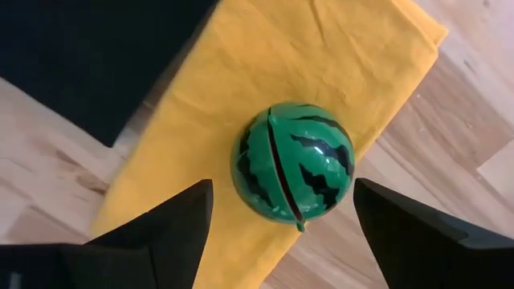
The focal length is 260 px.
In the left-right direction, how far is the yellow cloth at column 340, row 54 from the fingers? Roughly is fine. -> right 3 centimeters
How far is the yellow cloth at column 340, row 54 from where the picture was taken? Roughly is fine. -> about 15 centimeters
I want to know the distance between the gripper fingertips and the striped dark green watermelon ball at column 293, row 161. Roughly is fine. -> about 1 centimeter
